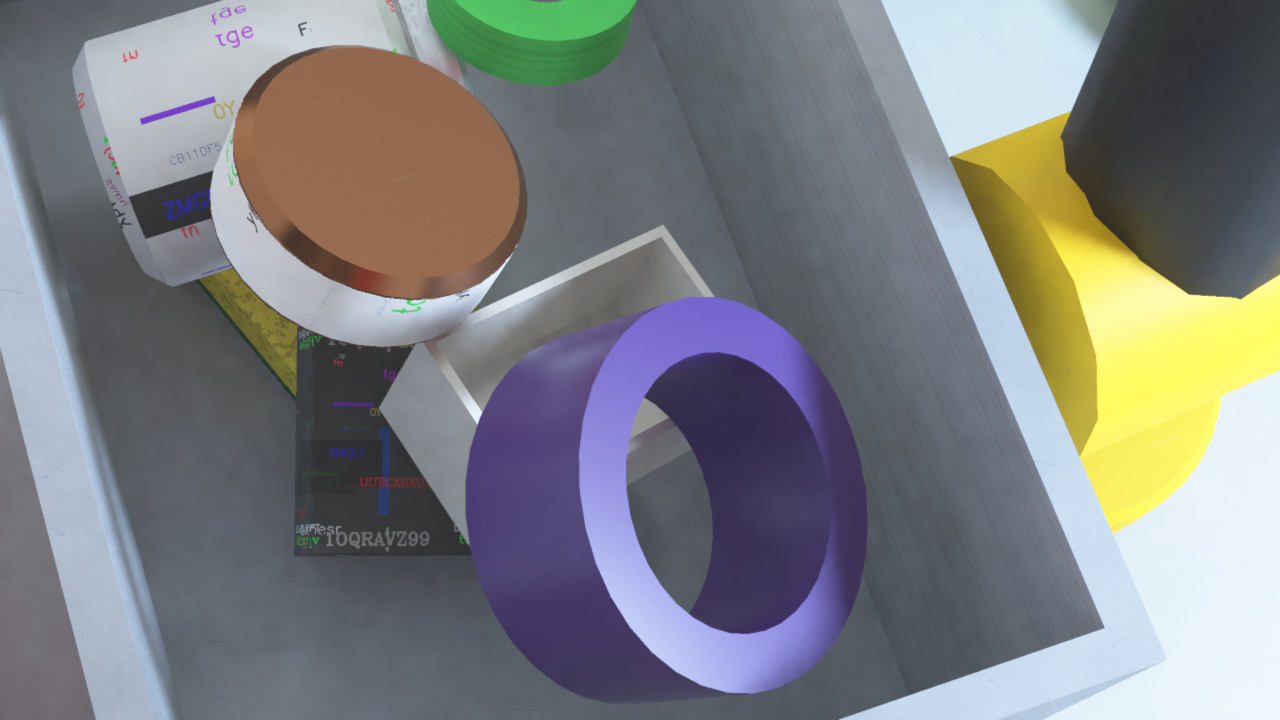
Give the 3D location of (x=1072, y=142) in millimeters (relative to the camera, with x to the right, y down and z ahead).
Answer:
(124, -62, 529)

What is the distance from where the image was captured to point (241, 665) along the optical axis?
2.003 feet

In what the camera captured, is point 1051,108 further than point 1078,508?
Yes

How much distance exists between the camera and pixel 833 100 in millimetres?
559

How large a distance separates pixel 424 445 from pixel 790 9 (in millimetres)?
175

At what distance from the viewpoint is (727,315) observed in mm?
506

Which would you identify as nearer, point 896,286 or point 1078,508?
point 1078,508

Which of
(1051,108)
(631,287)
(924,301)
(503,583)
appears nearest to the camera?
(503,583)

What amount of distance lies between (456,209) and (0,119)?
13.1 cm

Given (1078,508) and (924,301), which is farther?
(924,301)

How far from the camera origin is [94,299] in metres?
0.647

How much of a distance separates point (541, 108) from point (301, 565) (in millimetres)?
196

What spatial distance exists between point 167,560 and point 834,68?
27.4 centimetres

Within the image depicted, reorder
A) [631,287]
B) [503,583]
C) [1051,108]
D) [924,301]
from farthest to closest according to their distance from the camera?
[1051,108] > [631,287] > [924,301] > [503,583]

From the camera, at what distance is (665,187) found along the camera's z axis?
69.4 centimetres

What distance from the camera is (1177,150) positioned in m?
0.482

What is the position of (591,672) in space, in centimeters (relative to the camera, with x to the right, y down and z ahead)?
(-1.3, 8.3, 48.8)

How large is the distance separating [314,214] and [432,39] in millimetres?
96

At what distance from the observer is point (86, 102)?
1.813 ft

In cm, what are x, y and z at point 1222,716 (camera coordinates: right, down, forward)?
(20.6, 12.6, 65.6)

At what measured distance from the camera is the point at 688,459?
25.88 inches

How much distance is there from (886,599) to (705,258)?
14.4 centimetres

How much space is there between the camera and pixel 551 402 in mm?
479
